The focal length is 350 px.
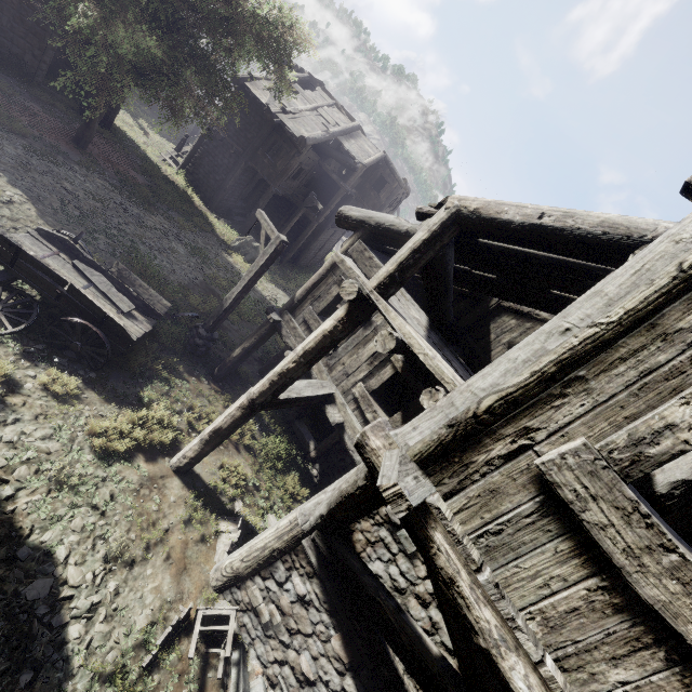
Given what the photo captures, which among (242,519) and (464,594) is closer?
(464,594)

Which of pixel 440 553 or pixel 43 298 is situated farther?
pixel 43 298

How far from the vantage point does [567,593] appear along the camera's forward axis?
199 centimetres

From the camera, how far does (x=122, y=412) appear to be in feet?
23.2

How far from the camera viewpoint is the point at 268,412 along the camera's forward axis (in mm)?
11109

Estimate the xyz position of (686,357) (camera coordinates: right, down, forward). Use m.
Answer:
(1.82, 0.06, 1.85)

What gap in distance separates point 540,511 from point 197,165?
24066 mm

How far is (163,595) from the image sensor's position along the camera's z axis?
535cm

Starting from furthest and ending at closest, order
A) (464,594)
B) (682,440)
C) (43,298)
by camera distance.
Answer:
(43,298)
(464,594)
(682,440)

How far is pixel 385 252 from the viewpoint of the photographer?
979cm

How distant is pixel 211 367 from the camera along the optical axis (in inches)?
412

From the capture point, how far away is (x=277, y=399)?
6.41m

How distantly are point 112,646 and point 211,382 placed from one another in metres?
6.22

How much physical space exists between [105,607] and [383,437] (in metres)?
5.06

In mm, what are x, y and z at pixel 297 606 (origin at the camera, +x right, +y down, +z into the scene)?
(-727, 3931, 5230)

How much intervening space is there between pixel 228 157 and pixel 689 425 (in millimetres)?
23253

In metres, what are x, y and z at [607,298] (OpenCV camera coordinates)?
(1.51, -0.27, 2.01)

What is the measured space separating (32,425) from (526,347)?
285 inches

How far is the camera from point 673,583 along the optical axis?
1.74m

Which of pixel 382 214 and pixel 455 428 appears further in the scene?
pixel 382 214

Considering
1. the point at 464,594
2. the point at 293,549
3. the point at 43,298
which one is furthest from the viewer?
the point at 43,298

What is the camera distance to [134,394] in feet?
25.0

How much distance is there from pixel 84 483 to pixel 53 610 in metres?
1.75
